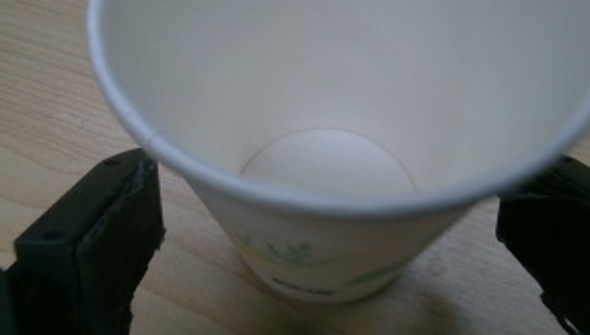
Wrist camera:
does the camera sit more than 8 cm from the white paper cup located at x=350, y=46
Answer yes or no.
yes
What's the camera's distance to the spot at x=401, y=54? Answer in centimeters. Tell me briefly.
9.5 cm.
What's the depth of the spot at x=358, y=169 in this frame? Answer in centimeters. Tell me briefly.
About 11.4 cm.
Which is nearer to us in this shot, the spot at x=375, y=56 or the spot at x=163, y=311? Tell me briefly.
The spot at x=375, y=56.
How far is the spot at x=268, y=173 from where the picture was taken? Answer in centimeters. Tell me briefly.
Roughly 11.5 cm from the viewpoint.
How far away does the spot at x=114, y=142 sit from the point where this was shot? Answer in centimeters. Tell me briefly.
14.3 cm.
